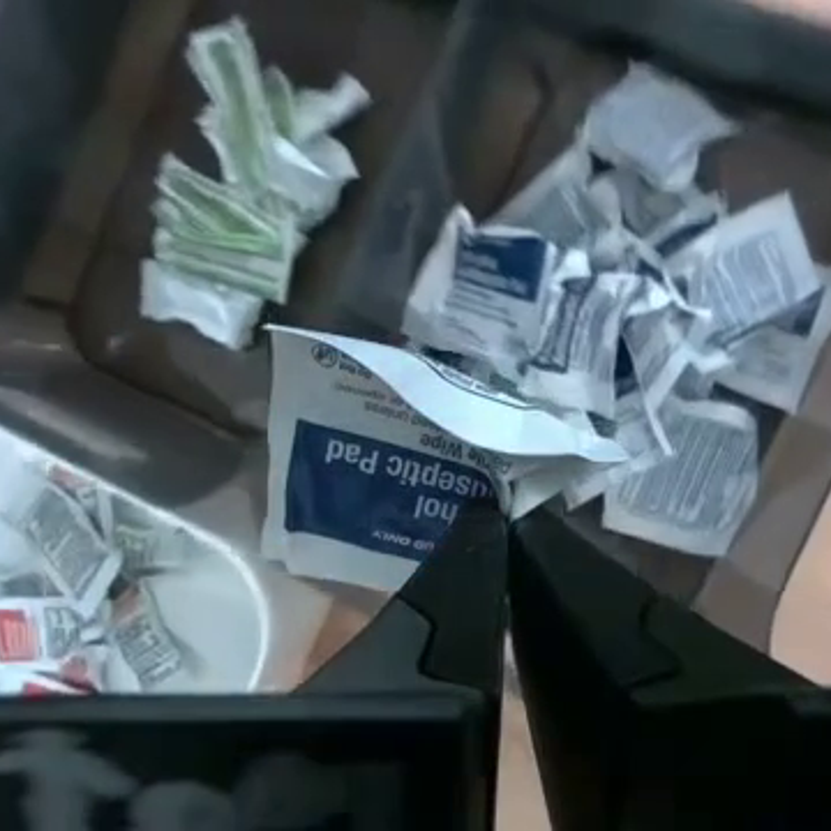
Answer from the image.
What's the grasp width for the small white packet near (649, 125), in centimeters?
3.9

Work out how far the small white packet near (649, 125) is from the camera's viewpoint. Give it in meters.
0.242

